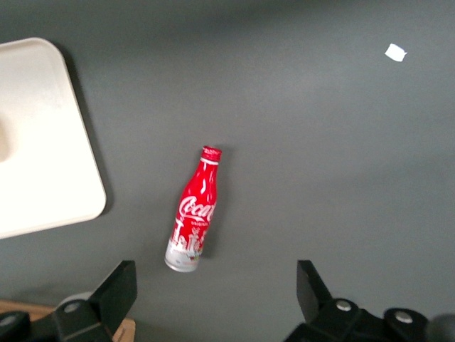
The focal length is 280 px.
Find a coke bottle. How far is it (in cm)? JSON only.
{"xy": [193, 211], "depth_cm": 38.6}
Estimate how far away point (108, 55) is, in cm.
39.1
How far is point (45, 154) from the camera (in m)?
0.413
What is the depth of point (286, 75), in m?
0.404
